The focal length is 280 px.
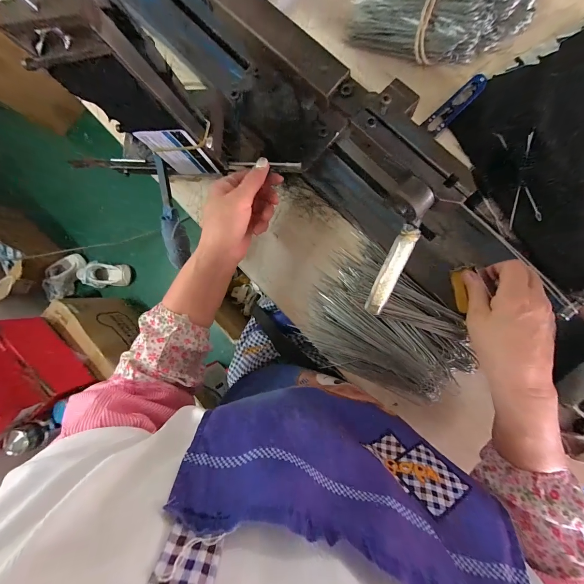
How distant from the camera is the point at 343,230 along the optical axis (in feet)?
1.289

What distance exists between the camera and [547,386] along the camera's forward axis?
9.64 inches

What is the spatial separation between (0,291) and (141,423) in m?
1.315

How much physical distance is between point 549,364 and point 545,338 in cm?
2.4

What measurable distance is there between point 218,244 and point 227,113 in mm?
174

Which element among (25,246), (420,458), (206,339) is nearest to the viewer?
(420,458)

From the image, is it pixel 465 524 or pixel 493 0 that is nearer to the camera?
pixel 465 524

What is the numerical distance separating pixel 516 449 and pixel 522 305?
137 millimetres

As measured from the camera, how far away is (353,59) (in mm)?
394

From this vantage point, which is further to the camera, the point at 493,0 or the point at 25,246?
the point at 25,246

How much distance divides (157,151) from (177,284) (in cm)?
14.3

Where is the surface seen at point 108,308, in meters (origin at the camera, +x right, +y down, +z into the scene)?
(-0.692, 0.060, 1.056)

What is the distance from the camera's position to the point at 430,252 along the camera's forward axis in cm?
34.0

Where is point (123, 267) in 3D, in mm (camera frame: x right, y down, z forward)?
(-711, -104, 1180)

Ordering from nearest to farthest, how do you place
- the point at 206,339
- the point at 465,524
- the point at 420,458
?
1. the point at 465,524
2. the point at 420,458
3. the point at 206,339

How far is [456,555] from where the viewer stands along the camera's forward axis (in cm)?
17.7

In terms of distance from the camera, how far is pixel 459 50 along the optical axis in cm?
34.6

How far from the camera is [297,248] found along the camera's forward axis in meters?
0.402

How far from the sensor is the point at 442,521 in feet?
0.638

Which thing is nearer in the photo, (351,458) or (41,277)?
(351,458)

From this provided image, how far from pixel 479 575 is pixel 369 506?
0.076m

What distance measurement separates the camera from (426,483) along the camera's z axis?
0.714 ft

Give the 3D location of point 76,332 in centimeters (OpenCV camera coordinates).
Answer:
(-74.9, 13.9, 97.6)
